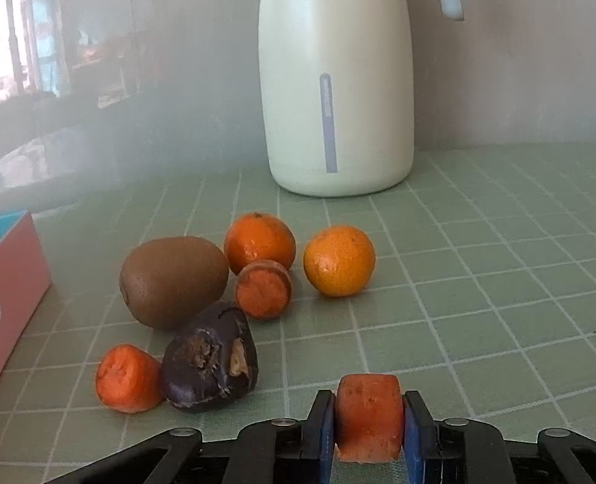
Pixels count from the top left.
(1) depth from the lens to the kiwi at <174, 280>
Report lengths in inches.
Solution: 9
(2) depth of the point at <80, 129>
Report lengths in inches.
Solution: 19
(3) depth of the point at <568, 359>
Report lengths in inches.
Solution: 7
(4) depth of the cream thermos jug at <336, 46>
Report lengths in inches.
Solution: 13
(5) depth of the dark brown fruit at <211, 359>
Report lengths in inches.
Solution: 7
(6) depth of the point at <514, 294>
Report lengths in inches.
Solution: 9
